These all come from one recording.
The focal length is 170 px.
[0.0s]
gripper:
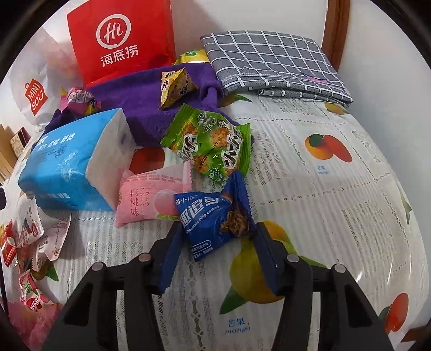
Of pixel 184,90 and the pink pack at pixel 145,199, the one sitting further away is pixel 184,90.
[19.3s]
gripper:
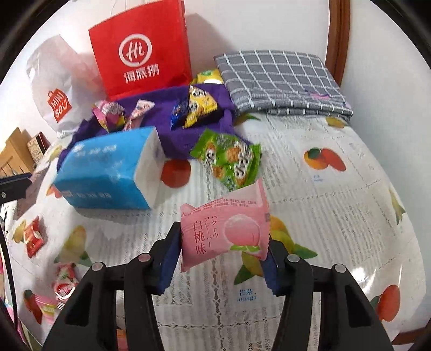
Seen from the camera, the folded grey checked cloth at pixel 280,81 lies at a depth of 325 mm.
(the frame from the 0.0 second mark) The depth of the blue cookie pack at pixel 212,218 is 109 mm.
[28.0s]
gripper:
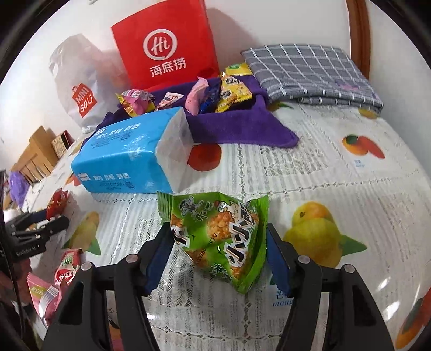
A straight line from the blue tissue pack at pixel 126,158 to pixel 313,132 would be 229 mm long.
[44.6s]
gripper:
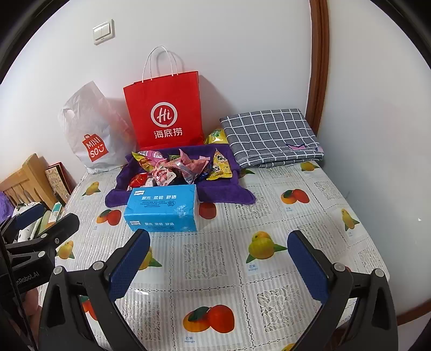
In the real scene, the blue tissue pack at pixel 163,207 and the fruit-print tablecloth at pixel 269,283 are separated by 243 mm, point to point.
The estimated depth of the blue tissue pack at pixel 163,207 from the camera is 310 mm.
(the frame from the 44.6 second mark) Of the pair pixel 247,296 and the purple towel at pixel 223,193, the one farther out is the purple towel at pixel 223,193.
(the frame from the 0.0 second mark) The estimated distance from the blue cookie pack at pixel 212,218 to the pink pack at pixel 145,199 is 52 mm.
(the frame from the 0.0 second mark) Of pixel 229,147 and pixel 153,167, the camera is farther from pixel 153,167.
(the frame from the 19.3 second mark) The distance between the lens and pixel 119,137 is 176 mm.
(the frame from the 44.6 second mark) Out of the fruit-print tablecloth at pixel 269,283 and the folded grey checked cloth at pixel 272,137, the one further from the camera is the folded grey checked cloth.
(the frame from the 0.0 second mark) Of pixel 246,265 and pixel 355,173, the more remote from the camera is pixel 355,173.
